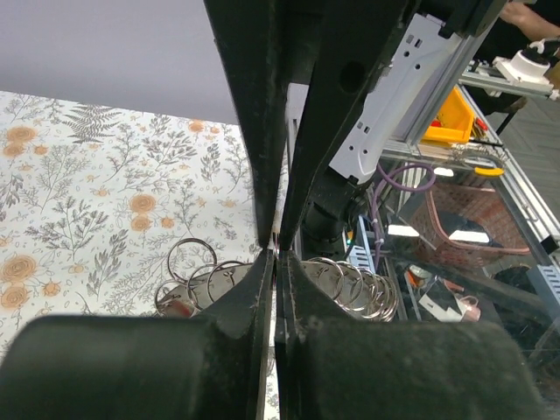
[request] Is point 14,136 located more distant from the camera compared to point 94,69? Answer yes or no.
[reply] no
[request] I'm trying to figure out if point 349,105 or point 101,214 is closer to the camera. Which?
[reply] Point 349,105 is closest.
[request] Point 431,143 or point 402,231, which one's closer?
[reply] Point 402,231 is closer to the camera.
